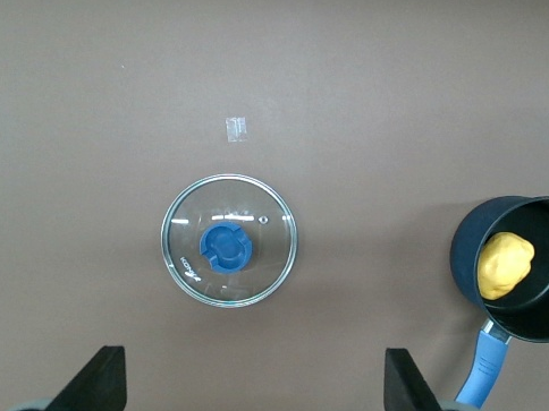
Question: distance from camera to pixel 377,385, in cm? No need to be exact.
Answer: Pixel 377,385 sits about 59 cm away.

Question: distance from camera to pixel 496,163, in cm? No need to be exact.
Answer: Pixel 496,163 sits about 56 cm away.

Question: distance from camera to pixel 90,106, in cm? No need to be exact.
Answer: Pixel 90,106 sits about 55 cm away.

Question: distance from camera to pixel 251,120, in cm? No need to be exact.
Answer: Pixel 251,120 sits about 55 cm away.

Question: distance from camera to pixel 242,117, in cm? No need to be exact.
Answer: Pixel 242,117 sits about 55 cm away.

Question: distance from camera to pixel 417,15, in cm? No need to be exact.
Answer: Pixel 417,15 sits about 54 cm away.

